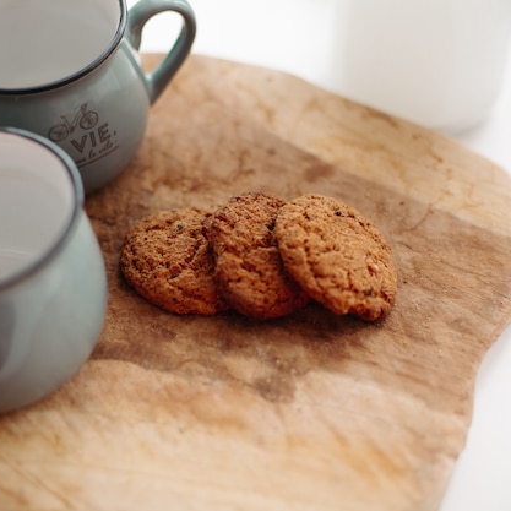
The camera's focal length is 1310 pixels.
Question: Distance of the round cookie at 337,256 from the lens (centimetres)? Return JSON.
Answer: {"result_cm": 51.1}

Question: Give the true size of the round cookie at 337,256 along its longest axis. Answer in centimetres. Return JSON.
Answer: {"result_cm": 5.8}

